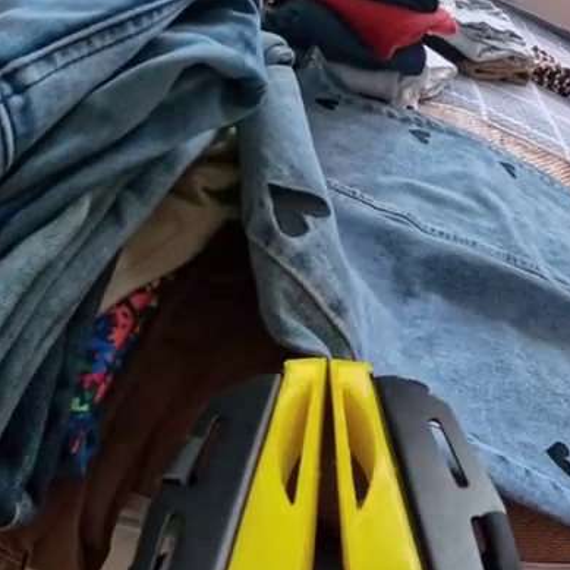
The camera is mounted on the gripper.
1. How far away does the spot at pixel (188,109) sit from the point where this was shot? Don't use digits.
thirty-five centimetres
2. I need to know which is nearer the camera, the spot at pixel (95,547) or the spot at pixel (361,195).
the spot at pixel (95,547)
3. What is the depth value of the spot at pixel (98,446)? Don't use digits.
forty centimetres
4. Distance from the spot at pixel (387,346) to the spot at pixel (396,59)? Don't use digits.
eighty-five centimetres
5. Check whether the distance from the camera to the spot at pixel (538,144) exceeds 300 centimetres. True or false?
false
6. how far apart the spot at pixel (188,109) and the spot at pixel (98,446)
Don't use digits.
thirty-five centimetres
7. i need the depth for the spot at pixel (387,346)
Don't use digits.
fifty-eight centimetres
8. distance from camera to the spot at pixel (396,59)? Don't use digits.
one hundred two centimetres
